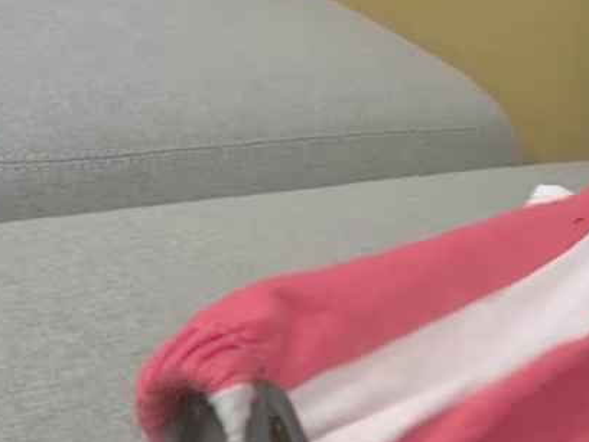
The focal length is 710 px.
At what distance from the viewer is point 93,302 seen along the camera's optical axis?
0.755 feet

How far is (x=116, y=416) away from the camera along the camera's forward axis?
0.594 ft

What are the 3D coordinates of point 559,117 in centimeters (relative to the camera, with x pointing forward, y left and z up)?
(71.3, -24.8, 9.3)

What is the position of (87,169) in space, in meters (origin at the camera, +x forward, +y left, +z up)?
(0.435, 0.127, 0.031)

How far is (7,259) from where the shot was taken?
9.92 inches

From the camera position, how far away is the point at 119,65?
51.2 centimetres

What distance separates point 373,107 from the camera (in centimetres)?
58.3

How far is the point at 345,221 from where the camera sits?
12.67 inches

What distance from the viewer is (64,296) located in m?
0.231

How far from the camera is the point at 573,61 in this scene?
700 millimetres

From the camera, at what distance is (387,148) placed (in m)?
0.573

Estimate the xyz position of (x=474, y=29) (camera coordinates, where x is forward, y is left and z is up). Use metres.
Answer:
(0.784, -0.182, 0.191)
